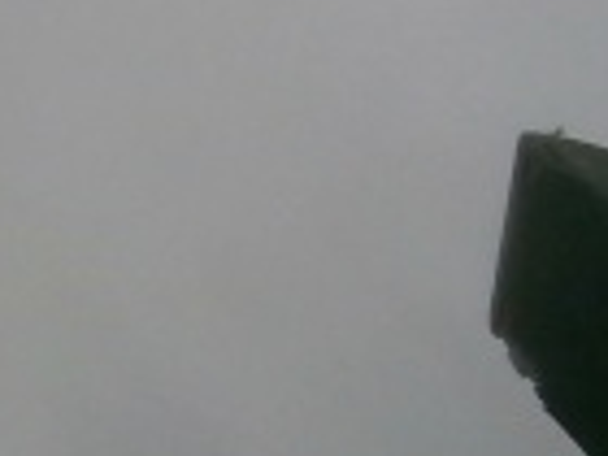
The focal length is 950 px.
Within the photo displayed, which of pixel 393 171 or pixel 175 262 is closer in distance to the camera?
pixel 175 262

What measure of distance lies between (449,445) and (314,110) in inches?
4.32

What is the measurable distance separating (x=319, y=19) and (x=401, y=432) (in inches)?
6.02

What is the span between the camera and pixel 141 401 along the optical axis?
0.21 meters

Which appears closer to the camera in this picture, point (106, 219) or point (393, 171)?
point (106, 219)

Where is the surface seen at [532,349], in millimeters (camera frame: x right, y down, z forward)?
(22, 12, 105)

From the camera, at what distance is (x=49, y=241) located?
238mm

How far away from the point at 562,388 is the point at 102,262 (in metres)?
0.15

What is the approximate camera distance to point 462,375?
0.777 ft

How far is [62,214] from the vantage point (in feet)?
0.80

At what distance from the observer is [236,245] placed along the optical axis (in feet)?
0.82

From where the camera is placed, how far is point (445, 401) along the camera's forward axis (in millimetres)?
231

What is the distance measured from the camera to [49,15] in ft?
0.98

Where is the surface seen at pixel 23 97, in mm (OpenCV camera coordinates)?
(-83, -38, 272)

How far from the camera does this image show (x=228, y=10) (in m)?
0.32

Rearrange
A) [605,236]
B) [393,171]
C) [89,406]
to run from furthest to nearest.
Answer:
[393,171] > [89,406] > [605,236]

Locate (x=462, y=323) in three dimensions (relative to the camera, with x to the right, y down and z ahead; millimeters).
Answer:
(36, 22, 247)

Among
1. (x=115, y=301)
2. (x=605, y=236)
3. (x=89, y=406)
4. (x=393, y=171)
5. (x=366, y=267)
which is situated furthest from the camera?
(x=393, y=171)

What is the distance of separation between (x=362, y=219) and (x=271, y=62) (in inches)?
2.67

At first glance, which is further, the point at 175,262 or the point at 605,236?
the point at 175,262

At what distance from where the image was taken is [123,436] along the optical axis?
0.681 feet

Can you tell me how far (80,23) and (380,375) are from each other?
15.0 centimetres

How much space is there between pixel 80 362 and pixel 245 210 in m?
0.07
